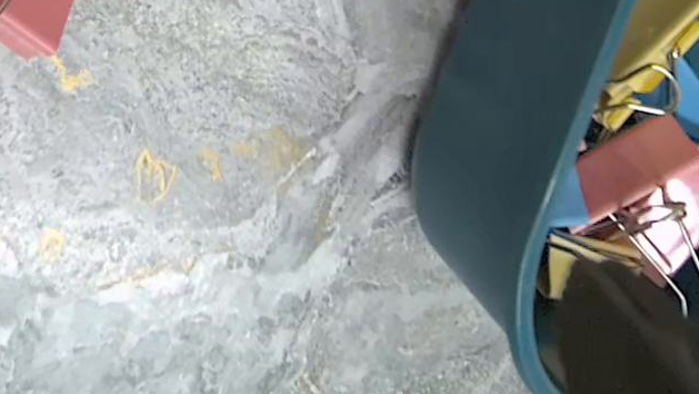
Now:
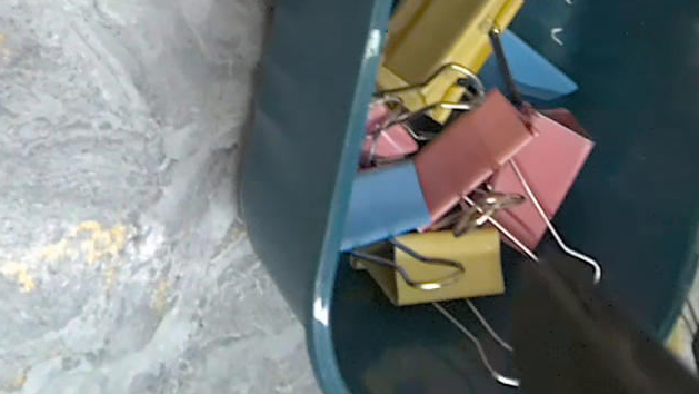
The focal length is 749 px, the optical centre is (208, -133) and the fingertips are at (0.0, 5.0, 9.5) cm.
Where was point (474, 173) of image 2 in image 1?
[636, 187]
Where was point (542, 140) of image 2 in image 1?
out of view
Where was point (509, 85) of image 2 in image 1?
[673, 110]
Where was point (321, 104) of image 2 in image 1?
[542, 73]
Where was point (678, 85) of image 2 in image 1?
out of view
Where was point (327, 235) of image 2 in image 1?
[545, 199]
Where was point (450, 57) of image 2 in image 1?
[648, 60]
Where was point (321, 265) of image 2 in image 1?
[535, 227]
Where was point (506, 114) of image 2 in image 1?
[676, 135]
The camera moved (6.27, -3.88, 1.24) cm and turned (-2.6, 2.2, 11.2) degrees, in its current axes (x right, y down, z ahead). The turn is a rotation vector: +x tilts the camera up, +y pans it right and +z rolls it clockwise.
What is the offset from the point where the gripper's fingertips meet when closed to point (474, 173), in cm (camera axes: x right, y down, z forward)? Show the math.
In image 1: (636, 187)
Lens distortion: small
With the camera's turn undone = (636, 187) rotated by (2.6, -2.2, -11.2) degrees = (641, 59)
Disparity in x = 641 − 474 = 167 px
Pixels from centre = 641 − 208 = 433 px
Depth = (focal length × move right − pixels from centre × move ahead) / disparity = (749 × 6.27 − 433 × 1.24) / 167 = (4696.23 − 536.92) / 167 = 4159.31 / 167 = 24.9 cm
Right of the camera ≈ 8.9 cm
Down from the camera ≈ 9.5 cm
From the fingertips = (right, down, depth) − fingertips = (8.9, 9.5, 24.9) − (0.0, 5.0, 9.5) = (8.9, 4.5, 15.4) cm
Between the fingers? no
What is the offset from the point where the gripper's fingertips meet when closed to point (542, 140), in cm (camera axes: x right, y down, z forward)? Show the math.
In image 1: out of view, so can't triangulate
Depth ≈ 27.4 cm
Right of the camera ≈ 12.3 cm
Down from the camera ≈ 9.4 cm
From the fingertips = (right, down, depth) − fingertips = (12.3, 9.4, 27.4) − (0.0, 5.0, 9.5) = (12.3, 4.4, 17.9) cm
Between the fingers? no
